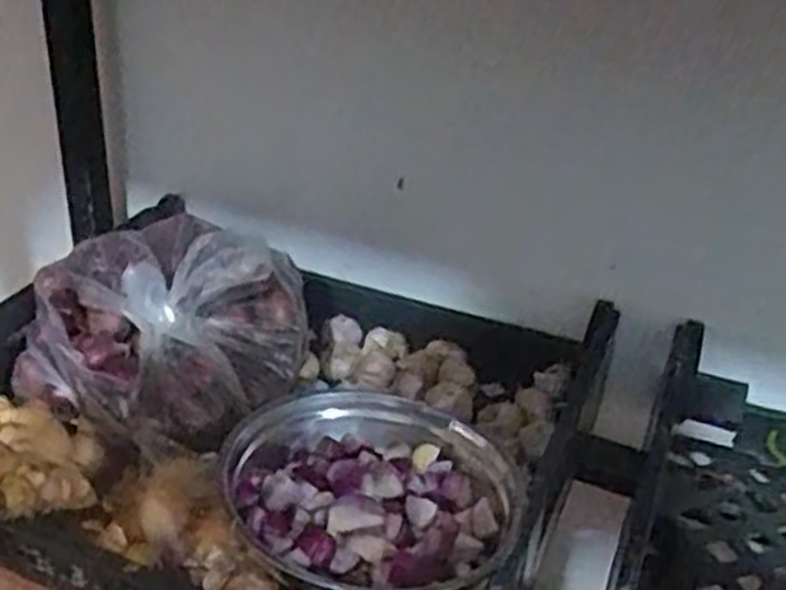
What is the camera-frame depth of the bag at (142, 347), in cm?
88.9
